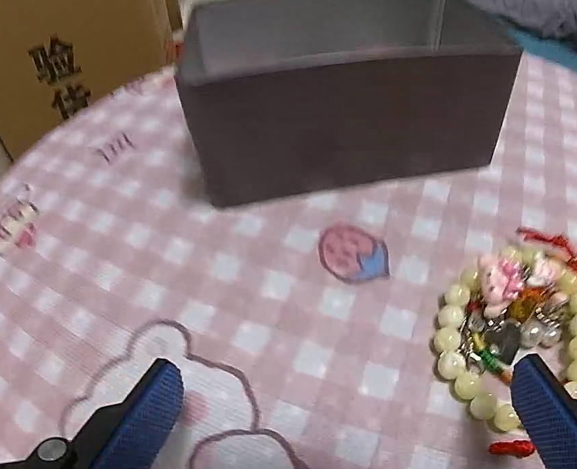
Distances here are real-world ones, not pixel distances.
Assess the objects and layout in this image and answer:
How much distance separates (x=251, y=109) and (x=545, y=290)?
0.426ft

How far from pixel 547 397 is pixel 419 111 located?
12.4cm

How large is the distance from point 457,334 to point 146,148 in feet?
0.620

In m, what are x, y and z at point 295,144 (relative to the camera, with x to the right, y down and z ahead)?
(0.003, -0.037, 0.171)

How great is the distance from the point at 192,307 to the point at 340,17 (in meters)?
0.174

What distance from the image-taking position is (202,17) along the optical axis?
0.667 ft

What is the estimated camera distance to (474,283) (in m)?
0.145

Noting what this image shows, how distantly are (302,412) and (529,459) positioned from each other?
80 mm

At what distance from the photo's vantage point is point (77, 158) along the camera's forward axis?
234 mm

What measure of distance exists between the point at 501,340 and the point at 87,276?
175 millimetres

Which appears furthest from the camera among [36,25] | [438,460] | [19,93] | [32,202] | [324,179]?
[19,93]

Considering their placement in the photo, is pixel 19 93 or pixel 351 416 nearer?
pixel 351 416

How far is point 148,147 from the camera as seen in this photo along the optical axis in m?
0.230

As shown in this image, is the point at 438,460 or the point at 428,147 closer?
the point at 438,460

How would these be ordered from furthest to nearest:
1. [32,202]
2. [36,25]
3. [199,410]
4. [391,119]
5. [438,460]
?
[36,25] > [32,202] > [391,119] > [199,410] > [438,460]

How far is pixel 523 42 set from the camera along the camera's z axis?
881 mm

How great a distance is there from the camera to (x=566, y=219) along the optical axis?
0.559ft

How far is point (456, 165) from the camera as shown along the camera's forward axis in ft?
0.632

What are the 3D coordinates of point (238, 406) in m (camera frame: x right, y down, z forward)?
(-0.019, 0.058, 0.135)

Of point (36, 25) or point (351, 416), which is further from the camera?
point (36, 25)

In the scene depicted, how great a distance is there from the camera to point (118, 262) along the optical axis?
18.0cm

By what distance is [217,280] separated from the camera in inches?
6.67

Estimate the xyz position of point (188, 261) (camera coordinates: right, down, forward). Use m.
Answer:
(-0.043, 0.011, 0.177)
